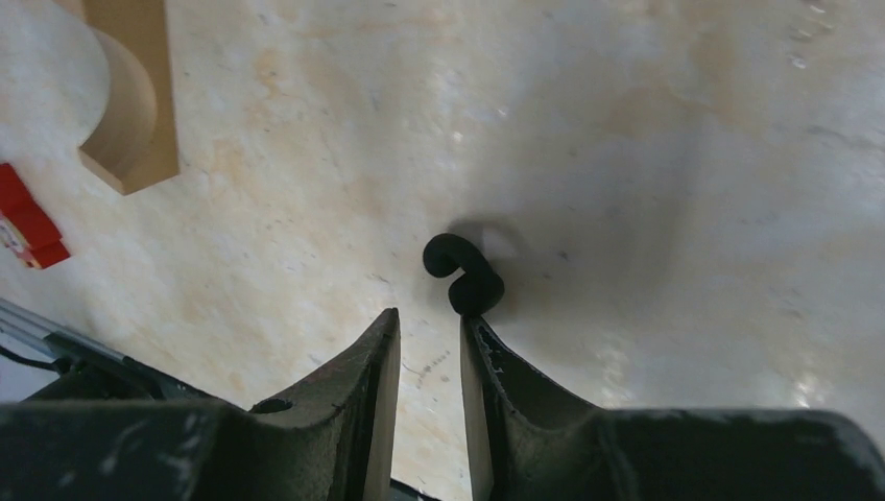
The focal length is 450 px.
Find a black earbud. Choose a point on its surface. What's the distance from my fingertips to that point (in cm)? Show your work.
Where the fingertips would meet: at (430, 316), depth ≈ 14.9 cm
Black earbud: at (450, 253), depth ≈ 13.5 cm
Ahead = object depth - fingertip depth = 13.5 - 14.9 = -1.4 cm
Right of the fingertips ≈ 0.6 cm
Down from the fingertips ≈ -2.1 cm
Straight-line distance = √(ahead² + right² + down²) = √((-1.4)² + 0.6² + (-2.1)²) = 2.6 cm
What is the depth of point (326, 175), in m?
0.150
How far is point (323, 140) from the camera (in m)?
0.143
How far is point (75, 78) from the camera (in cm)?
19.6
